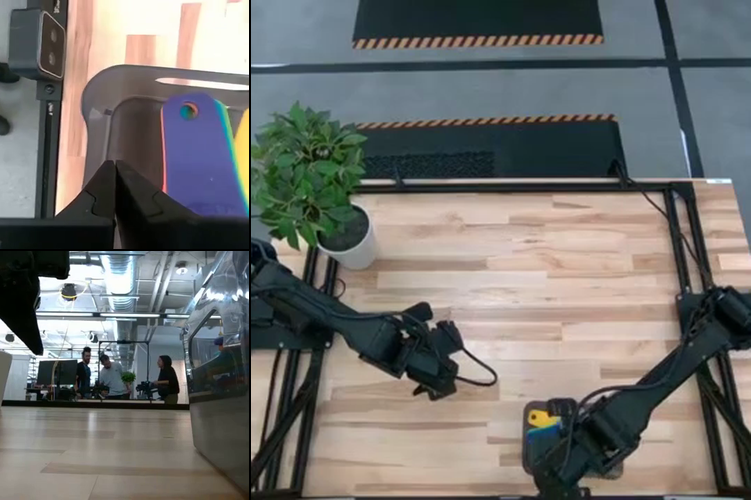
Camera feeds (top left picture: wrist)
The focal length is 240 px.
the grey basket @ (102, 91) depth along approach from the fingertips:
5.3 cm
